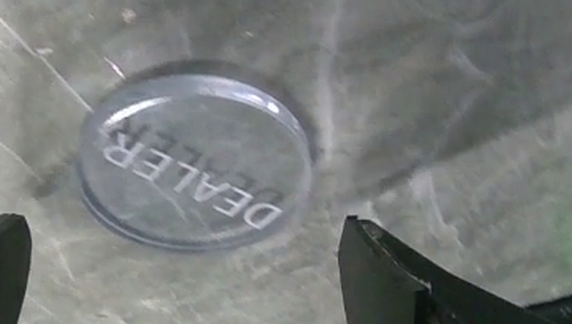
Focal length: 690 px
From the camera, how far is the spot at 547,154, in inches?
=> 6.0
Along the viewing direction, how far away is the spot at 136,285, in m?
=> 0.178
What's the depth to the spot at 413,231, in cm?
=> 16.9
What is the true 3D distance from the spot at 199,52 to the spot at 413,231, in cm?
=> 7.3
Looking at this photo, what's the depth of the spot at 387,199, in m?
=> 0.160
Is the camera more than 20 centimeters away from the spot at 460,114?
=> no
